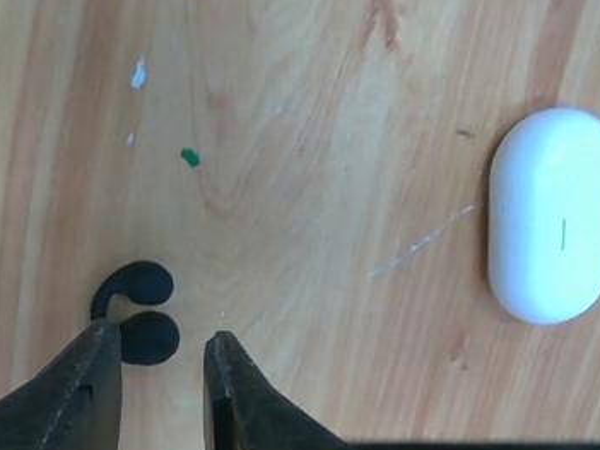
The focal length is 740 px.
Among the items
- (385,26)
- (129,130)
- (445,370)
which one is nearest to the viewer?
(129,130)

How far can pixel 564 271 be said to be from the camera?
231 mm

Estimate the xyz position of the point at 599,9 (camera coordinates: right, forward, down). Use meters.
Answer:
(0.090, 0.244, -0.066)

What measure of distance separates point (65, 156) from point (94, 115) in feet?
0.040

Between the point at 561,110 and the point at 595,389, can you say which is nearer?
the point at 561,110

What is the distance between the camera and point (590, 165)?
22.6 centimetres

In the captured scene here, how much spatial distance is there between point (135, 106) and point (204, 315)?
6.1 cm

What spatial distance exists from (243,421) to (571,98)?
19.1 centimetres

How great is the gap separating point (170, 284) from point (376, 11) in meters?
0.093

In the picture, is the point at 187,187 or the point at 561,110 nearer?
the point at 187,187

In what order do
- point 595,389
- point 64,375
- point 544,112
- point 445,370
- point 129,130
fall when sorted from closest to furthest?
point 64,375
point 129,130
point 544,112
point 445,370
point 595,389

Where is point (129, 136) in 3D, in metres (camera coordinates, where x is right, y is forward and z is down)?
(-0.043, 0.180, -0.022)

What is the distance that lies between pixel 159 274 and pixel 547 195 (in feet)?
0.372

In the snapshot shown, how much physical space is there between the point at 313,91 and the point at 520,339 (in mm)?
122

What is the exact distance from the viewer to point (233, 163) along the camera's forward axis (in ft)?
0.644

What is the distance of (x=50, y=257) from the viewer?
0.178m

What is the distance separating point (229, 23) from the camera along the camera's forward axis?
0.612 ft

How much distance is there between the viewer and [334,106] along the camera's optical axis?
207 millimetres

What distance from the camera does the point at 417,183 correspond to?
0.227m

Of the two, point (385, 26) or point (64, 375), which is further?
point (385, 26)

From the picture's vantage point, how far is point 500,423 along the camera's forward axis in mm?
271

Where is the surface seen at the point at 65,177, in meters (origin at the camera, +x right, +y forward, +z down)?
(-0.058, 0.175, -0.012)

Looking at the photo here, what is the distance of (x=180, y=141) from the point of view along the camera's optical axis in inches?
7.37
